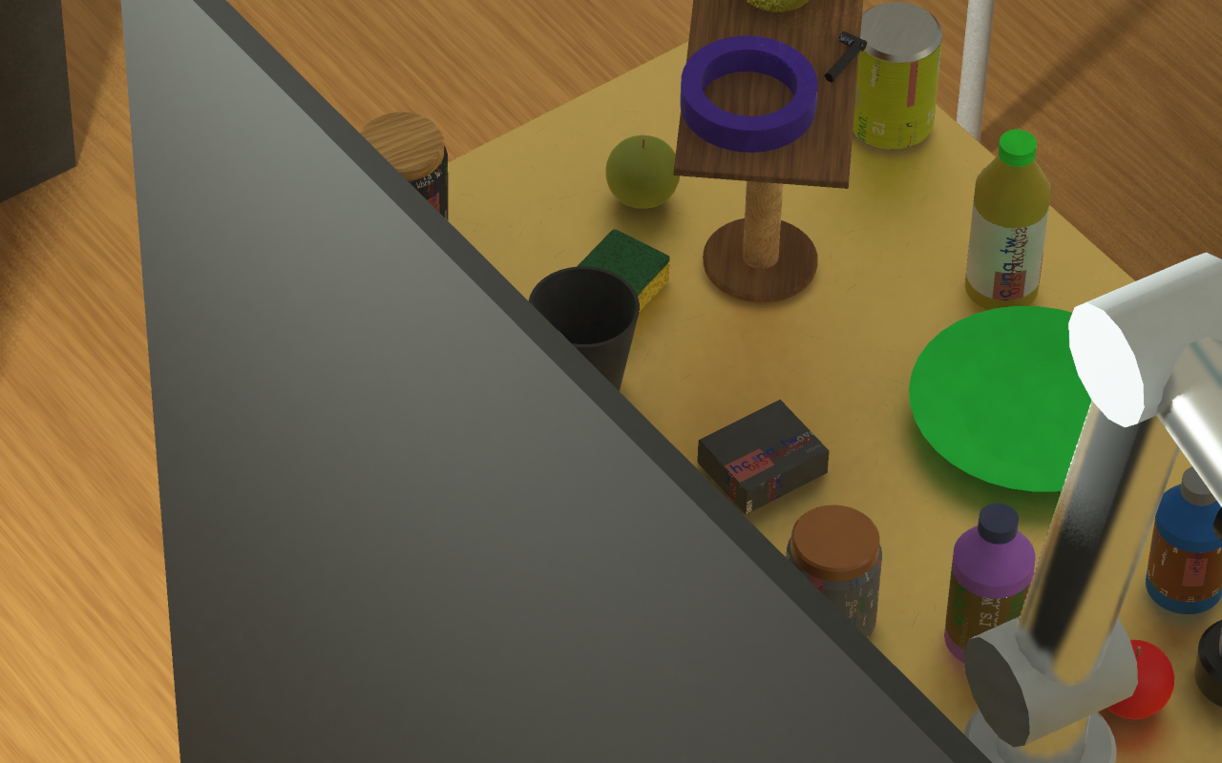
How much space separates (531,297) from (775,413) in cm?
21.6

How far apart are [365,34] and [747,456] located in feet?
5.513

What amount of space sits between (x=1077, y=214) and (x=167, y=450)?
57.87 inches

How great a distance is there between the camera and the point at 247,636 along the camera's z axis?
4041 millimetres

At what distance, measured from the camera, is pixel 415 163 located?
12.607 feet

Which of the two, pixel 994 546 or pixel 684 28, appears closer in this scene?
pixel 994 546

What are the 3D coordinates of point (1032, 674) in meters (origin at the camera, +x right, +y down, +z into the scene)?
(0.306, 0.213, 3.431)

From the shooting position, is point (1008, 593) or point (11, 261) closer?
point (1008, 593)

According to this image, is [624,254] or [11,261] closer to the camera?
[624,254]

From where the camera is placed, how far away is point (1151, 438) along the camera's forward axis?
124.86 inches

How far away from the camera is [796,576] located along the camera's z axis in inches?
124.18

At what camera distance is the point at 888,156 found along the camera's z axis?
4.023 m

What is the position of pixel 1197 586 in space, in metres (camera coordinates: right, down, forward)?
(0.454, 0.158, 3.660)

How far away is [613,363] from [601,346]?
0.111 feet

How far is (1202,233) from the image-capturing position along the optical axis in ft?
16.847

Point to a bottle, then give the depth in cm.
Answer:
(987, 577), 357.1 cm

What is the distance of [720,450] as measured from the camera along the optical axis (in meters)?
3.754

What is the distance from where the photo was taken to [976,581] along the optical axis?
3574 millimetres
